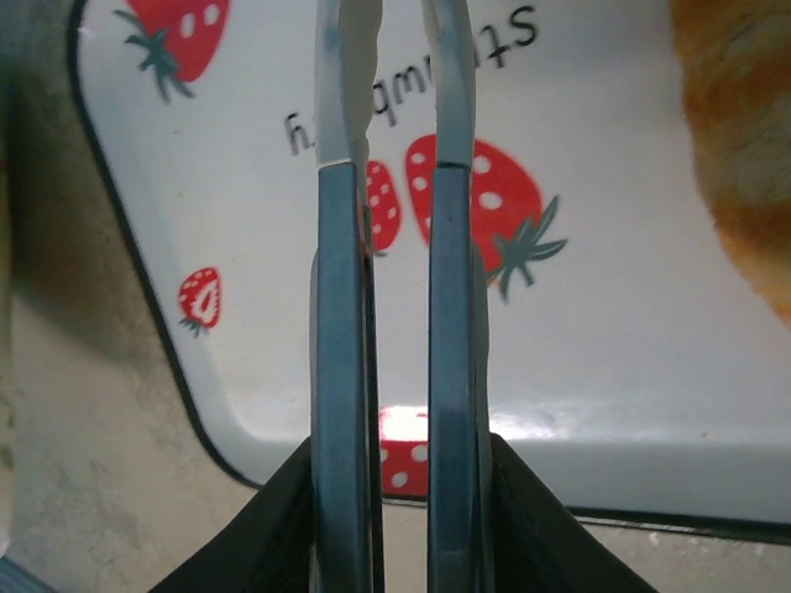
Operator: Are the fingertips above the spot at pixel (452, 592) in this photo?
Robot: Yep.
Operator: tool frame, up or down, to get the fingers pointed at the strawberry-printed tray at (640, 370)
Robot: down
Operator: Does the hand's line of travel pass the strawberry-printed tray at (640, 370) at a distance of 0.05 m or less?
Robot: Nope.
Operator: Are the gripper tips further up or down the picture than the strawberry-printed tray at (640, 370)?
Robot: Down.
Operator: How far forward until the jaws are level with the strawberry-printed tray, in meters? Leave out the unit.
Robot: 0.058
